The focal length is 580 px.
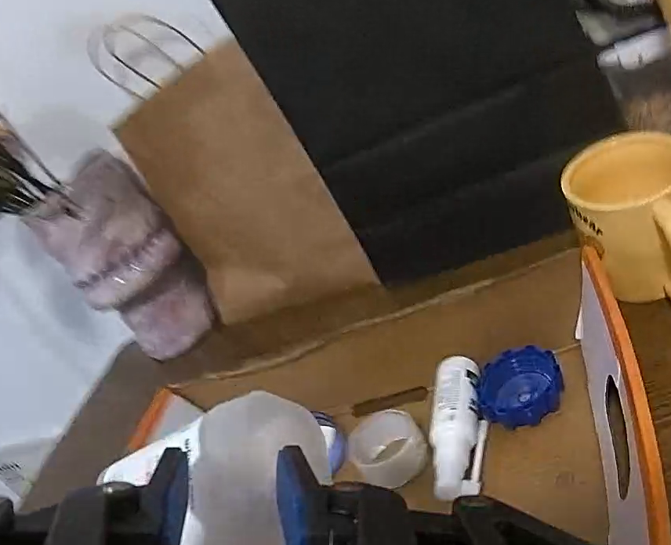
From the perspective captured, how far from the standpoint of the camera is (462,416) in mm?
326

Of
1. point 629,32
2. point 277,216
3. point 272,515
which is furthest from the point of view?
point 277,216

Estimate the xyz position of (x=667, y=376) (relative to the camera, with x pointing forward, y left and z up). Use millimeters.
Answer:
(295, -195, -54)

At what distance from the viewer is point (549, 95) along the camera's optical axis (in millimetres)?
411

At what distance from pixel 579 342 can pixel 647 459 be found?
16.6cm

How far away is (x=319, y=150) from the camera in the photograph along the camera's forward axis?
0.488 metres

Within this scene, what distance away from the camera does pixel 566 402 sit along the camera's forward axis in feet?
1.051

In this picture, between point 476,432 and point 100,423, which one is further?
point 100,423

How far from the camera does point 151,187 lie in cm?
62.4

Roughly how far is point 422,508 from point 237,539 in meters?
0.203

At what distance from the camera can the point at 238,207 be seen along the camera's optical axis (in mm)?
578

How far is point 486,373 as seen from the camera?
34.7 cm

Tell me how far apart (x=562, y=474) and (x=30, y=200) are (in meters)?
0.579

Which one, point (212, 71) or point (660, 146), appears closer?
point (660, 146)

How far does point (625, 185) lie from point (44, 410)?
3.419 ft

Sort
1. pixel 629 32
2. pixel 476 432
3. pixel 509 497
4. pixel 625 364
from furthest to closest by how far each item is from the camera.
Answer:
1. pixel 629 32
2. pixel 476 432
3. pixel 509 497
4. pixel 625 364

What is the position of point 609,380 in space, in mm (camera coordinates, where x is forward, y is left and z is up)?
(265, -139, -50)

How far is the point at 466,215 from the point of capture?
0.484 metres

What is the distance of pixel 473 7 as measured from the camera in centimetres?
38.9

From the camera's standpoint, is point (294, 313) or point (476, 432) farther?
point (294, 313)

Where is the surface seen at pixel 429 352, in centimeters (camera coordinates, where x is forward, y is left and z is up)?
(37.7, -6.3, -5.1)

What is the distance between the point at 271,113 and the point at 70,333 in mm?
548

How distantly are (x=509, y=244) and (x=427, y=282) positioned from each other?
0.082 m
